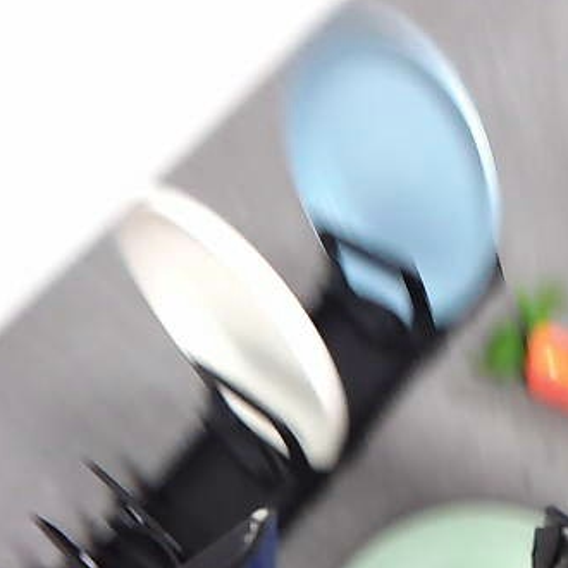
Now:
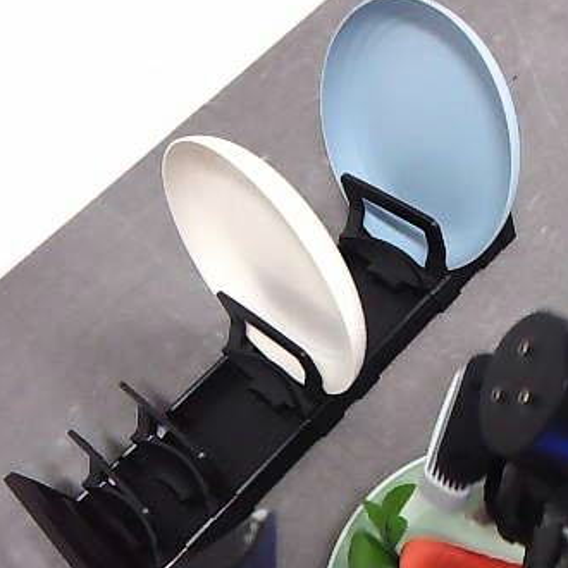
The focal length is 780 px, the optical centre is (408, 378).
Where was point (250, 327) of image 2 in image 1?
[226, 394]
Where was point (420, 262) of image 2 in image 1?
[404, 314]
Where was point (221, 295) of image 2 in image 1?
[193, 363]
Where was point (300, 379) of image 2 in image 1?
[280, 449]
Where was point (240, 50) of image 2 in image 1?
[214, 96]
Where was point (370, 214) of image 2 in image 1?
[348, 262]
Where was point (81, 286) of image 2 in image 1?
[57, 353]
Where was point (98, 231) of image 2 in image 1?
[75, 293]
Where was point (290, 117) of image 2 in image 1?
[267, 163]
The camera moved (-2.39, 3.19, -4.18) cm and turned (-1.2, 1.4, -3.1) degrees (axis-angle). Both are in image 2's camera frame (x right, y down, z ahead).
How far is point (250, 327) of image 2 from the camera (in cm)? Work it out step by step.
In image 1: (226, 394)
Lens distortion: small
With the camera's turn undone = (226, 394) rotated by (1.2, -1.4, 3.1) degrees = (206, 367)
Disparity in x = 206 − 250 = -44 px
Pixels from centre = 206 − 408 = -202 px
Depth = (focal length × move right − pixels from centre × move ahead) ÷ disparity = (780 × (-2.39) − (-202) × (-4.18)) ÷ (-44) = (-1864.2 − 844.36) ÷ (-44) = -2708.56 ÷ (-44) = 61.6 cm
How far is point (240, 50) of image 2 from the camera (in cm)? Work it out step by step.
In image 1: (214, 96)
Lens distortion: small
With the camera's turn undone = (214, 96) rotated by (1.2, -1.4, 3.1) degrees = (208, 65)
Disparity in x = 208 − 240 = -32 px
Pixels from centre = 208 − 408 = -200 px
Depth = (focal length × move right − pixels from centre × move ahead) ÷ disparity = (780 × (-2.39) − (-200) × (-4.18)) ÷ (-32) = (-1864.2 − 836) ÷ (-32) = -2700.2 ÷ (-32) = 84.4 cm
